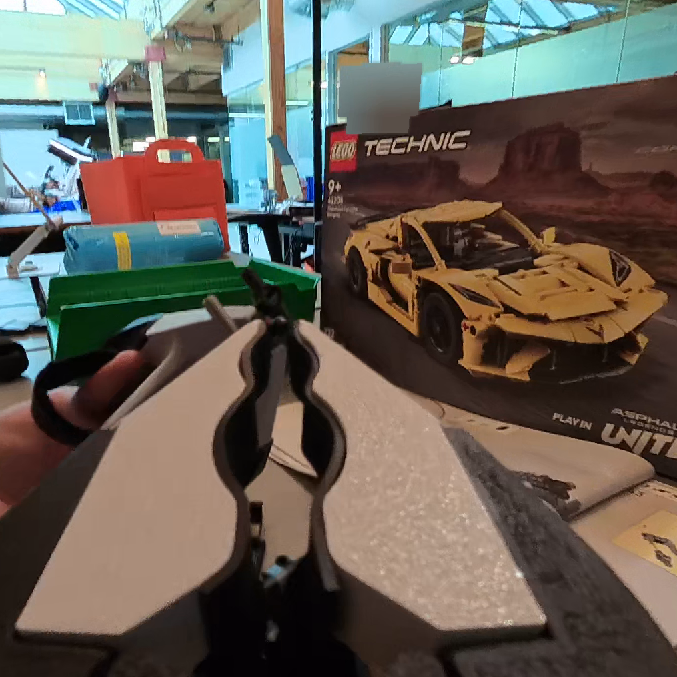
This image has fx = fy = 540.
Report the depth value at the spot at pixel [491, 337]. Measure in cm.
about 48.2 cm
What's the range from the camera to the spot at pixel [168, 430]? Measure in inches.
about 3.6 in
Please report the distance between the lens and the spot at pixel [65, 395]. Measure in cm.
about 20.8 cm
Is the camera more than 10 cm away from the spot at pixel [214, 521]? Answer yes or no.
no
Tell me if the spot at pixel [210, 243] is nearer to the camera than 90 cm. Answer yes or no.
no
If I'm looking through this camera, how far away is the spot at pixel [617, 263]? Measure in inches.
about 15.9 in
